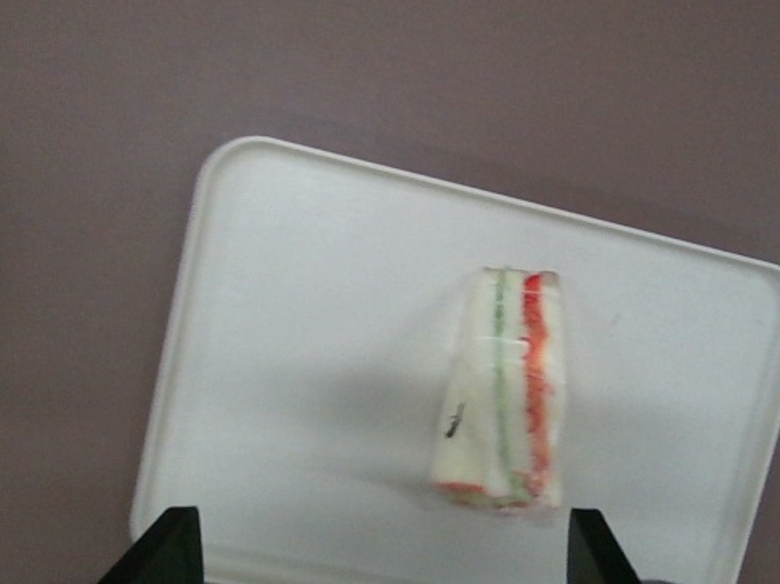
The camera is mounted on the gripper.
How wide does the hand have to open to take the sandwich?
A: 7.3 cm
B: 4.8 cm
C: 10.9 cm
D: 16.4 cm
Answer: A
real length of the sandwich?
A: 27.4 cm
B: 14.1 cm
Answer: B
